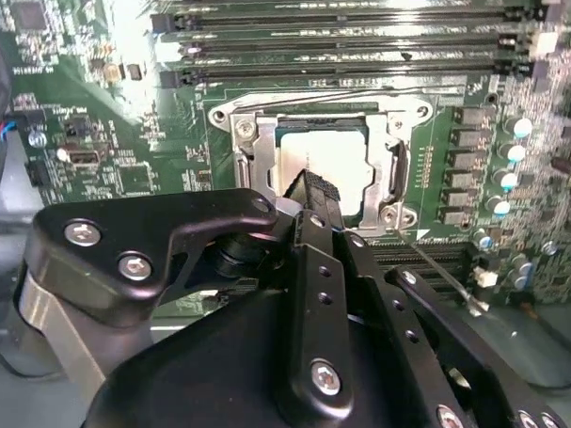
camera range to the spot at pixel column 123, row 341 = 69 millimetres
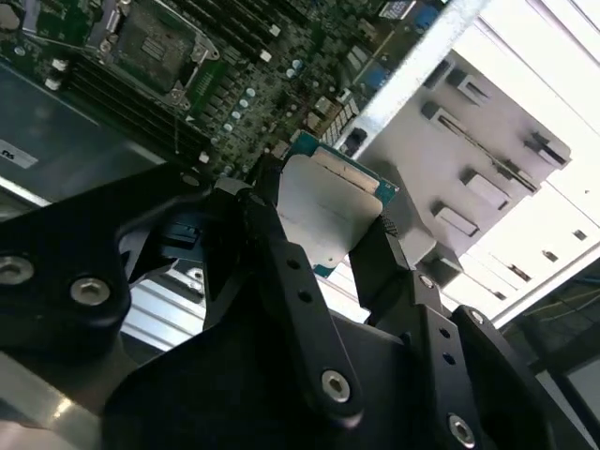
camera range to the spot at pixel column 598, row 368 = 1237 millimetres
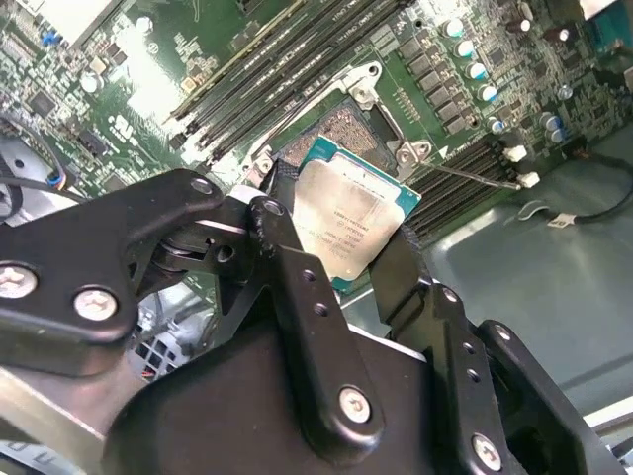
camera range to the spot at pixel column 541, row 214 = 236 millimetres
